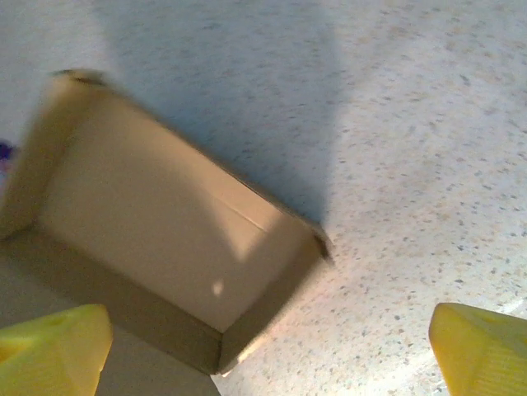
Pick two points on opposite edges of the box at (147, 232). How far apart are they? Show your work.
True span ≈ 20.8 cm
Opposite edges: (23, 145), (272, 320)
Apparent span = √((272 − 23)² + (320 − 145)²) = 304 px
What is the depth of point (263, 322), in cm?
24.4
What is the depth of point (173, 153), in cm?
25.0
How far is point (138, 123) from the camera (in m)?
0.241
